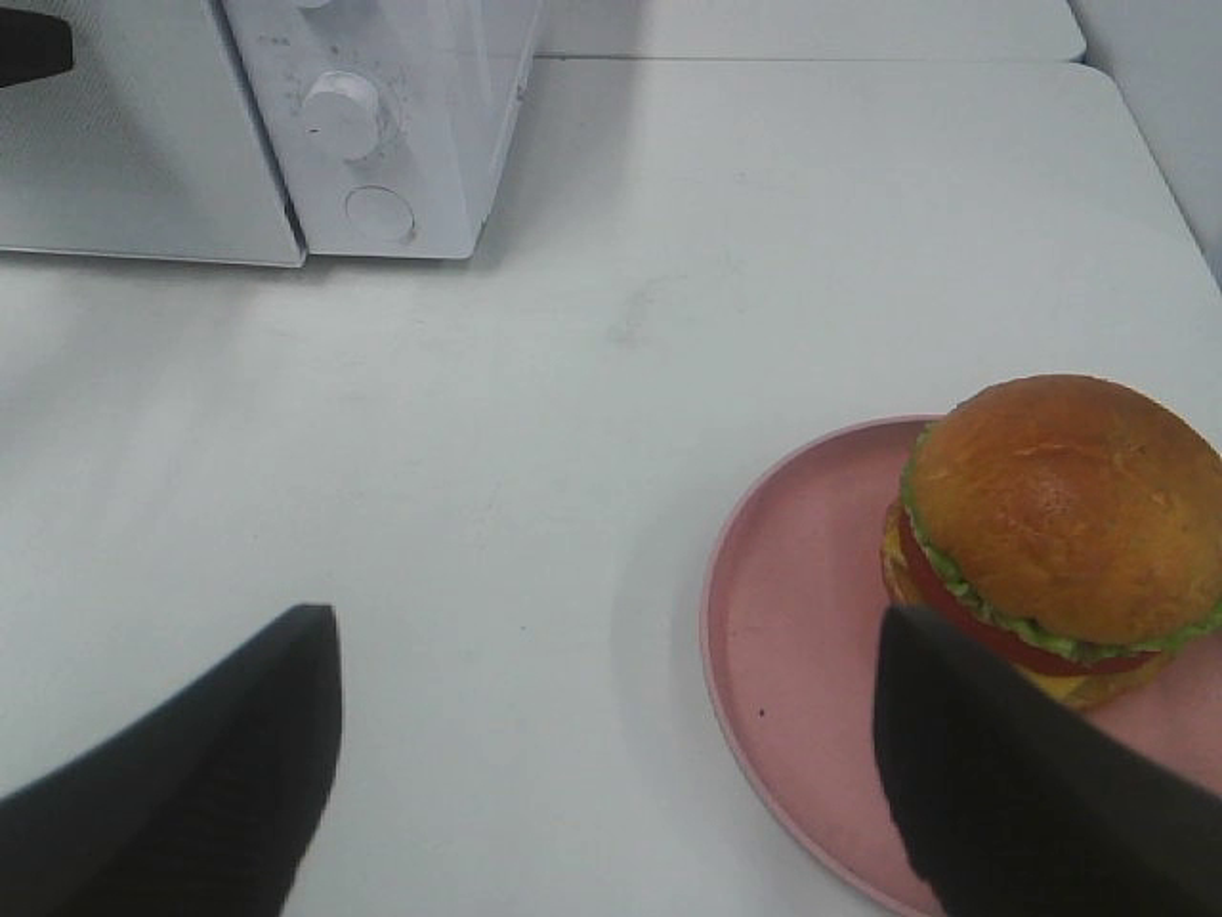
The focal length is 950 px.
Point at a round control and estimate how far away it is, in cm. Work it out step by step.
Position in the image: (346, 113)
Endpoints: (317, 144), (375, 86)
Apparent span = sqrt((375 - 317)^2 + (144 - 86)^2) = 82 px
Actual span ≈ 3.9 cm
Distance = focal length * actual span / apparent span = 950 * 3.9 / 82 = 45.2 cm
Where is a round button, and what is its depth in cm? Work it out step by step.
Position in the image: (384, 218)
Endpoints: (356, 190), (405, 238)
Apparent span = sqrt((405 - 356)^2 + (238 - 190)^2) = 69 px
Actual span ≈ 3.5 cm
Distance = focal length * actual span / apparent span = 950 * 3.5 / 69 = 48.2 cm
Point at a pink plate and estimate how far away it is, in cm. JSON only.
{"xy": [795, 600], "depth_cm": 39.4}
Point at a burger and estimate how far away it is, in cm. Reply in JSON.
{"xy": [1054, 520], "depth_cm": 30.7}
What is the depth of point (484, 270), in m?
0.546
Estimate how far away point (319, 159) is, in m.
0.484
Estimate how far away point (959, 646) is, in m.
0.105
